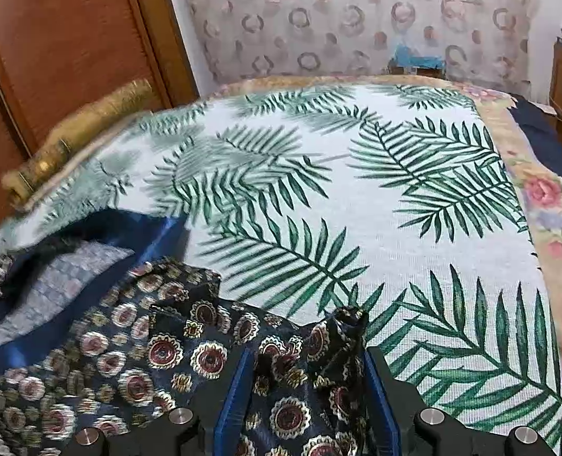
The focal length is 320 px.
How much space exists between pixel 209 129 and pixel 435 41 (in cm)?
184.2

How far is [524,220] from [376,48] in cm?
196.2

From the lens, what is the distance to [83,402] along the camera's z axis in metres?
0.110

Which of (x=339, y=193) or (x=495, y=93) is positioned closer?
(x=339, y=193)

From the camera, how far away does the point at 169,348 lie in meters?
0.126

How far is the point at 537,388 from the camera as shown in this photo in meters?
0.087

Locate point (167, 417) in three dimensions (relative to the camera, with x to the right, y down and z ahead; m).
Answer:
(-0.030, 0.047, 0.069)

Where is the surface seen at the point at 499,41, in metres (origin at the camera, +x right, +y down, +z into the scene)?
(1.216, -1.161, 1.352)

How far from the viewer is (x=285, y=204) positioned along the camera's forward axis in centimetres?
21.2

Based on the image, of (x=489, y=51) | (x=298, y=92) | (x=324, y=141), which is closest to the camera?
(x=324, y=141)

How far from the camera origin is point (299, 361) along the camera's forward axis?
4.53 inches

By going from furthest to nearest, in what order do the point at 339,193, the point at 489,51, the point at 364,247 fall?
the point at 489,51
the point at 339,193
the point at 364,247

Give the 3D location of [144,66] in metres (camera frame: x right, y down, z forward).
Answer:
(-0.596, -0.716, 1.202)

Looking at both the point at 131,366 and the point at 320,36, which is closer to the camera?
the point at 131,366

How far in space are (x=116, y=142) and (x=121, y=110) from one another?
0.053 m

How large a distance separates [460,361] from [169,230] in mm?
173

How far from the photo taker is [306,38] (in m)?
1.822

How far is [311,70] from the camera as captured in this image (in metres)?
1.953

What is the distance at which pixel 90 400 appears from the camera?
0.112 metres

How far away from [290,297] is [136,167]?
268 mm

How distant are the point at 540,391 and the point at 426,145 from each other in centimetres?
20.2

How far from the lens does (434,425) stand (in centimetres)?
6.2
